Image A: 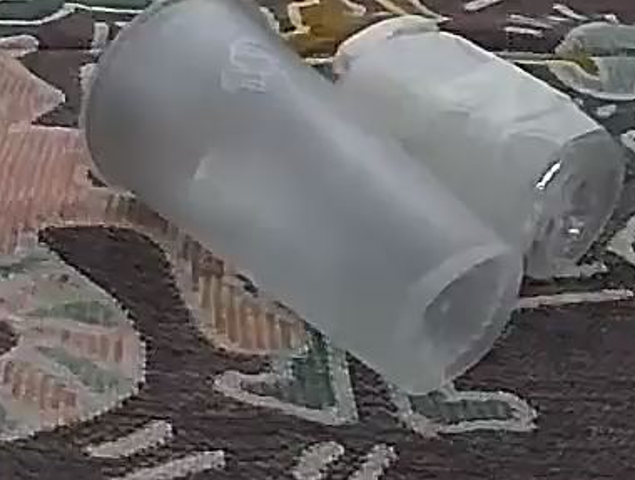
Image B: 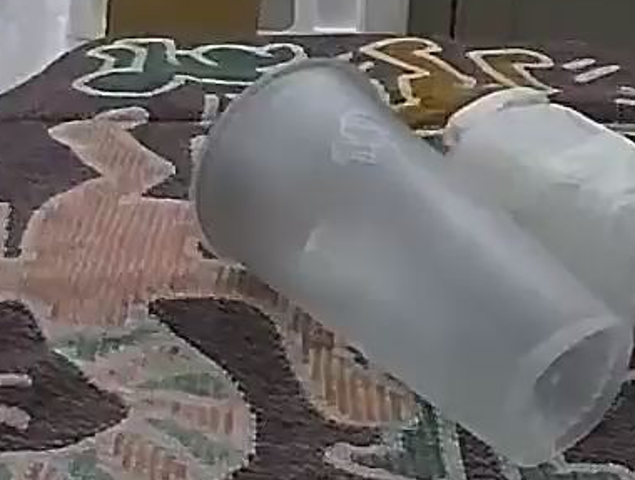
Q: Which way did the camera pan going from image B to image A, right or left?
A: right
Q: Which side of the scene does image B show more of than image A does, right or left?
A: left
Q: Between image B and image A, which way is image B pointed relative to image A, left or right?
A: left
